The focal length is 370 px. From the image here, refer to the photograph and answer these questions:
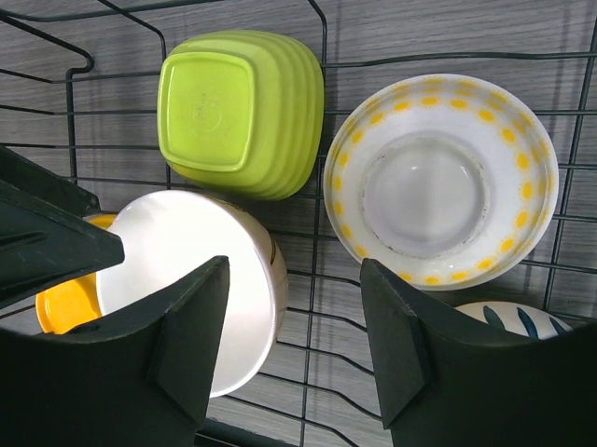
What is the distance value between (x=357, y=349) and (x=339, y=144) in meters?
0.15

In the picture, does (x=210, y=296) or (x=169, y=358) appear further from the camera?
(x=210, y=296)

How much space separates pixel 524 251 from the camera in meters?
0.17

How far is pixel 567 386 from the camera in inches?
1.57

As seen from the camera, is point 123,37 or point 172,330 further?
point 123,37

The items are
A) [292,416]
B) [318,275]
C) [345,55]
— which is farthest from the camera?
[292,416]

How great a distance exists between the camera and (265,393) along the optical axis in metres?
0.29

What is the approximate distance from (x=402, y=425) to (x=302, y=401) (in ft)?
0.70

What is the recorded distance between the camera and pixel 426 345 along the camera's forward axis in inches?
2.90

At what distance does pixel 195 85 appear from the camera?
0.632ft

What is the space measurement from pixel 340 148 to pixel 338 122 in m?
0.06

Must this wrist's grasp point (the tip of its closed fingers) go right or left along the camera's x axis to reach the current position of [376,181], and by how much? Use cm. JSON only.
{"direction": "right", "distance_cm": 3.6}

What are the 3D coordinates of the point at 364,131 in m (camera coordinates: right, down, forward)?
(0.030, -0.043, 0.172)

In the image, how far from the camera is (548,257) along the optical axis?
0.21 meters

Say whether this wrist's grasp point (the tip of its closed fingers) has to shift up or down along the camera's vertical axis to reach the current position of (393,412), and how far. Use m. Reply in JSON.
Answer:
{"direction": "down", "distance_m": 0.034}

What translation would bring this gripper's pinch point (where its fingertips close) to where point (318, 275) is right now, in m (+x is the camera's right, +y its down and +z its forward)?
(0.016, 0.019, 0.110)

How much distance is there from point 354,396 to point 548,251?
16.2 cm

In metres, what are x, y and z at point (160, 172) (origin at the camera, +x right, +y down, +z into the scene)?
(-0.114, -0.041, 0.298)

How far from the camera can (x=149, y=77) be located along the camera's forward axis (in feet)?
0.94

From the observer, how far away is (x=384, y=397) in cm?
10.9

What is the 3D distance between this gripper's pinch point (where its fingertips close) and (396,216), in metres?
0.05

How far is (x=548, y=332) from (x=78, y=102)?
0.38 meters

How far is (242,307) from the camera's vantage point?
0.20m

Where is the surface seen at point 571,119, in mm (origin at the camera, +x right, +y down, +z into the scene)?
(147, -56, 196)

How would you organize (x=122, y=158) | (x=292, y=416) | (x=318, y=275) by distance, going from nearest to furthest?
(x=318, y=275) < (x=292, y=416) < (x=122, y=158)

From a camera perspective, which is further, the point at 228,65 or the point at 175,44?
the point at 175,44

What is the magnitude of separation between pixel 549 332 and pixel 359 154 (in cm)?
12.1
